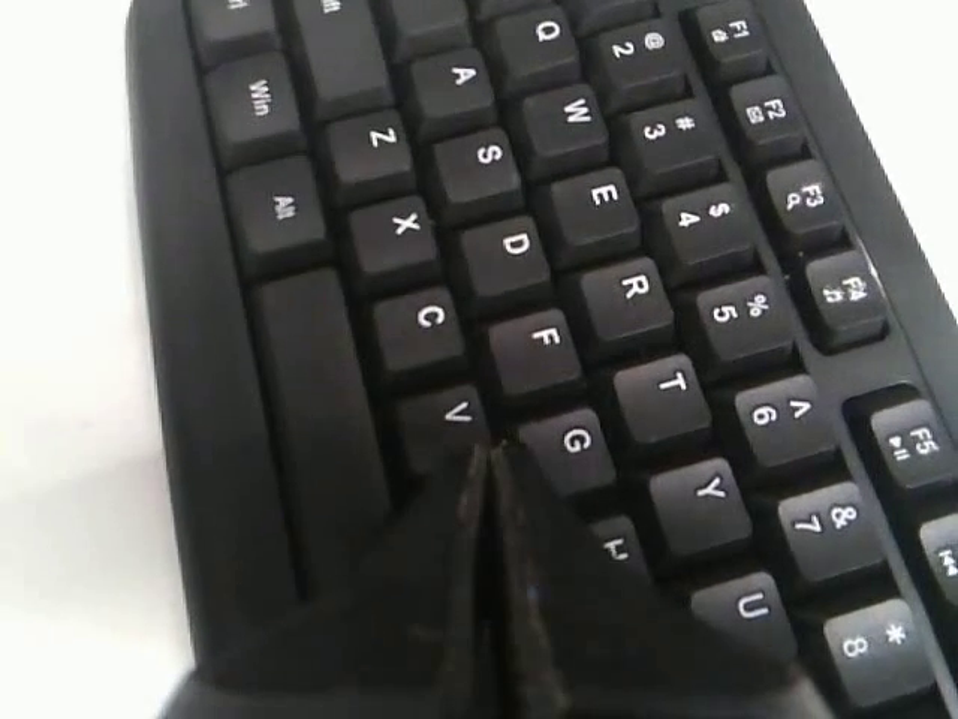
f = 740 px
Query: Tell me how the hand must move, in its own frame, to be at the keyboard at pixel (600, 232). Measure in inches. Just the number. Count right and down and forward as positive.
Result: [0.8, -1.7, 1.3]
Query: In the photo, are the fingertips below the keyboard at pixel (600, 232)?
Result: yes
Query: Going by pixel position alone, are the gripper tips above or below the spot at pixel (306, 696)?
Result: above
